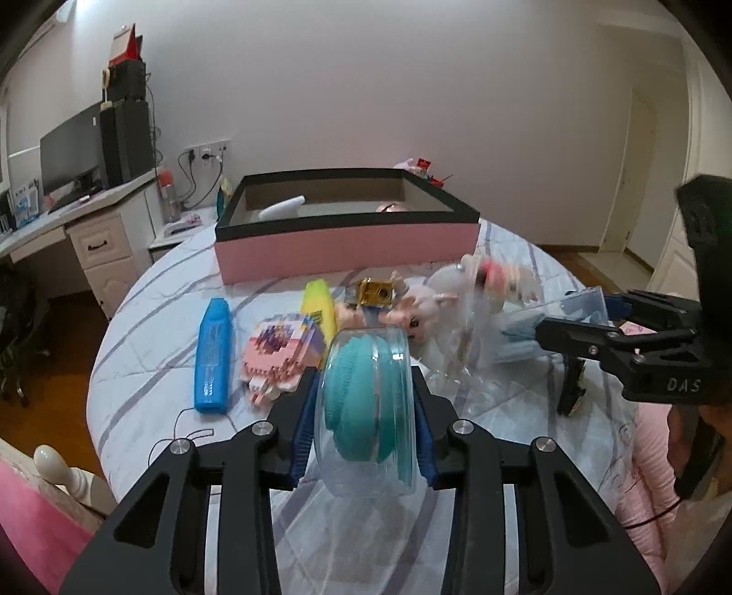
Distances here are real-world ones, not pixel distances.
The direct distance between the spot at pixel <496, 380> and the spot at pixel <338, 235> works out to 7.1 inches.
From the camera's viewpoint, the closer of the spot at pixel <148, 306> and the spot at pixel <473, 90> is the spot at pixel <148, 306>.
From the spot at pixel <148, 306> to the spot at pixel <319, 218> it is 7.2 inches.
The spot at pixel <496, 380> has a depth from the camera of 6.7 inches.
